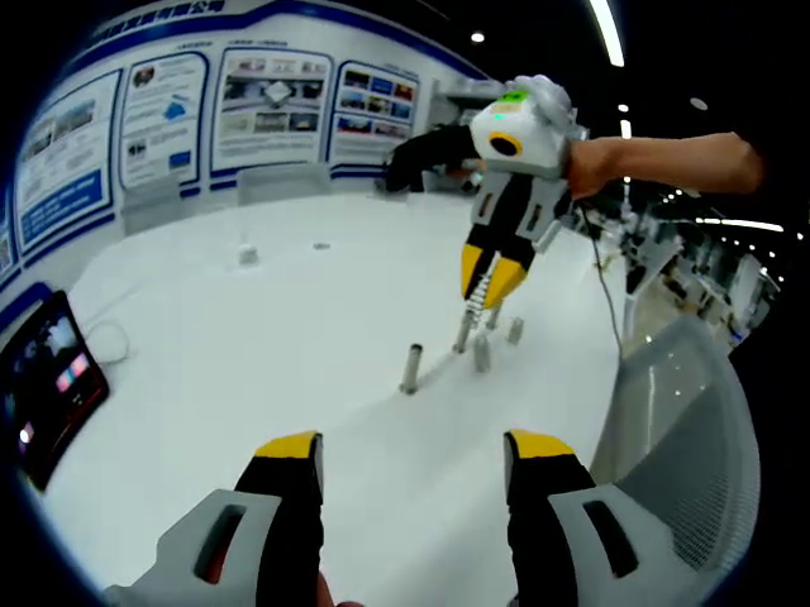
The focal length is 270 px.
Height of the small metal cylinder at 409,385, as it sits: 57 mm
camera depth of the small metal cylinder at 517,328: 370 mm
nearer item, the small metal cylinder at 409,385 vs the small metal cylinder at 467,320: the small metal cylinder at 409,385
